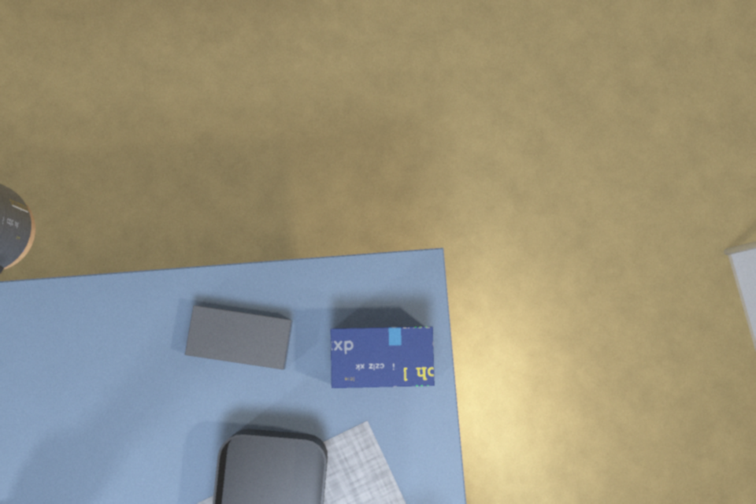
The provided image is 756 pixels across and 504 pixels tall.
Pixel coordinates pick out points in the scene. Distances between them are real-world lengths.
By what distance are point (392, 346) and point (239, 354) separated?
0.601 feet

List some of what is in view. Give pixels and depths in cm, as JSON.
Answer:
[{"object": "box", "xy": [382, 357], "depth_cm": 90.4}]

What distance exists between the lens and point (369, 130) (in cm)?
181.5

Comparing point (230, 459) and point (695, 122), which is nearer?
point (230, 459)

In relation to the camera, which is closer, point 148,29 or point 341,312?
point 341,312

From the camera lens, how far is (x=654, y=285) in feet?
5.91

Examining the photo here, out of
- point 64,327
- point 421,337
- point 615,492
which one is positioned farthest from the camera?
point 615,492

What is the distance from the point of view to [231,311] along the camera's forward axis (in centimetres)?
95.1

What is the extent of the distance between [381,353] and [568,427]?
0.98 meters

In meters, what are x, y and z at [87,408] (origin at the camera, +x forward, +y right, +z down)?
(0.961, -0.343, 0.185)

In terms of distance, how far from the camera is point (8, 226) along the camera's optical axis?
68.0 centimetres

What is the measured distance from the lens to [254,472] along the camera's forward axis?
3.134 feet

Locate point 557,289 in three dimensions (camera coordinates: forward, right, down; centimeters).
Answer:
(179.2, 39.7, 8.3)

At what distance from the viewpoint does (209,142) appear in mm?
1798

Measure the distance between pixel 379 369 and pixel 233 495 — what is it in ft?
0.77

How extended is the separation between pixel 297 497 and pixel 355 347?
0.20 m

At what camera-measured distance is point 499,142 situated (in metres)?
1.82

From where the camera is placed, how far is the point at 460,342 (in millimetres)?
1770
